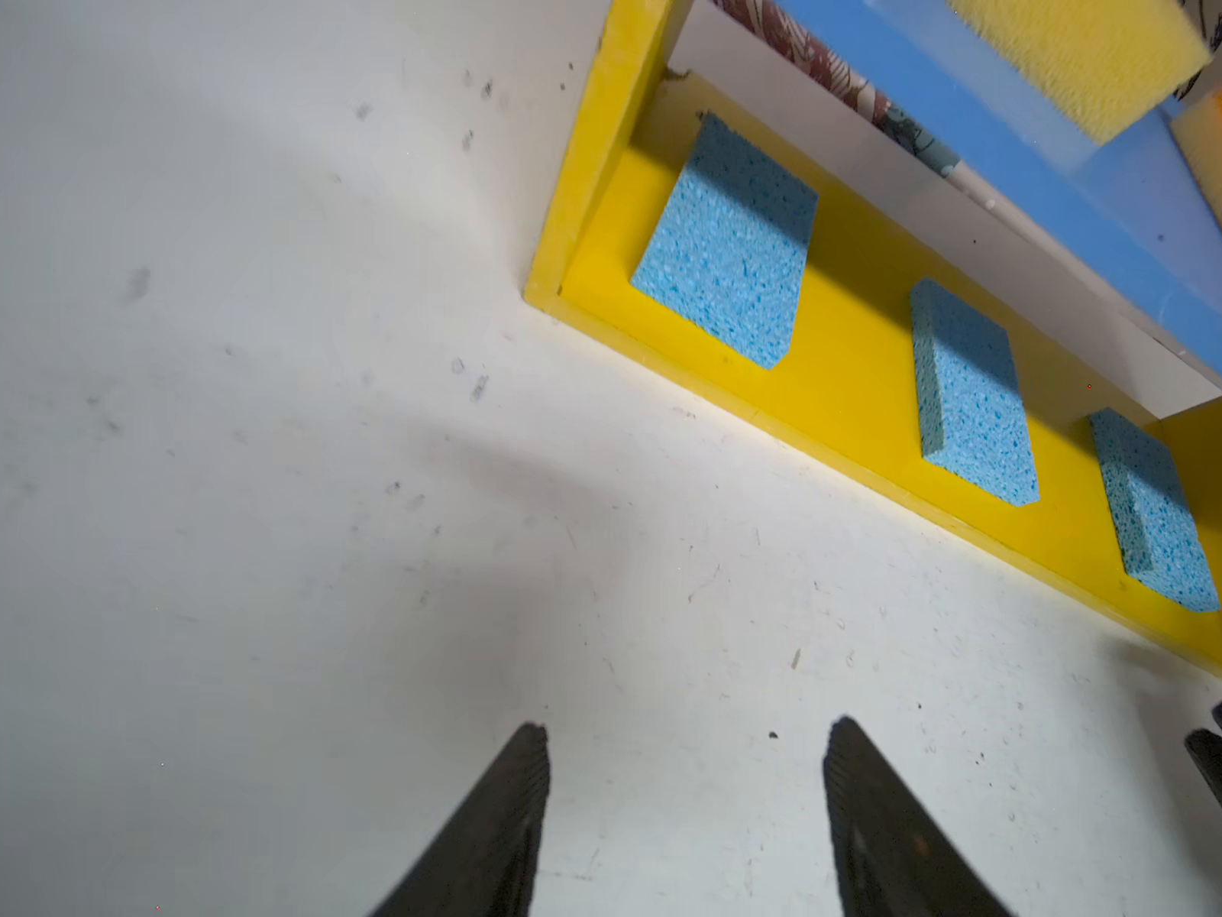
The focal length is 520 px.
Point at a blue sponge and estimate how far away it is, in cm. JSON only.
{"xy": [721, 269], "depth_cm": 23.2}
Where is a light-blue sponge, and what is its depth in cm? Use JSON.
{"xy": [1164, 558], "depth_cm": 32.8}
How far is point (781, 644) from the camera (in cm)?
20.8
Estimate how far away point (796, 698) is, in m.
0.202
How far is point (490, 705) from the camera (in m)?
0.155
